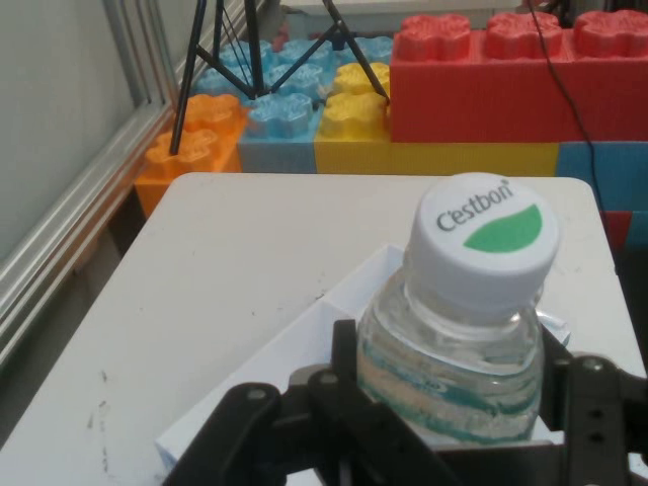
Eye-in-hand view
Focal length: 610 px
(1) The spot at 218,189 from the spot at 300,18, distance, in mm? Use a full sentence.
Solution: The direct distance between the spot at 218,189 and the spot at 300,18 works out to 871 mm.
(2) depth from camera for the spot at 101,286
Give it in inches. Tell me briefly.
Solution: The depth of the spot at 101,286 is 45.9 in.
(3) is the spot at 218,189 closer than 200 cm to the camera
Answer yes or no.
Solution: yes
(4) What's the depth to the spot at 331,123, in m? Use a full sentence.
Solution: The spot at 331,123 has a depth from the camera of 1.180 m.
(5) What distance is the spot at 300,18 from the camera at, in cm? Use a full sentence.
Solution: The spot at 300,18 has a depth from the camera of 159.8 cm.
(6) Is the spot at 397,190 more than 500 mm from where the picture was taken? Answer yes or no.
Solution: yes
